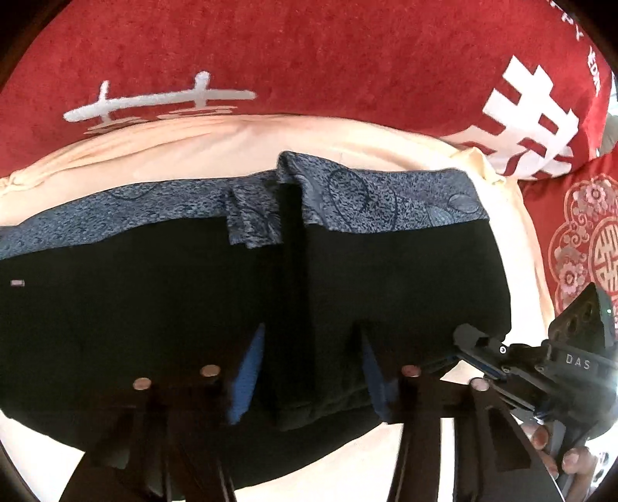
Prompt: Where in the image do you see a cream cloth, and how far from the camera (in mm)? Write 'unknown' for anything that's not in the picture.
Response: (347,143), 187 millimetres

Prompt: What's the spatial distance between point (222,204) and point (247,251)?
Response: 36 millimetres

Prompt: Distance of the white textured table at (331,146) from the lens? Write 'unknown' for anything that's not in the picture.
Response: unknown

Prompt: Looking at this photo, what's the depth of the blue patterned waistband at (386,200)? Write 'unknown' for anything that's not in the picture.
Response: 155 millimetres

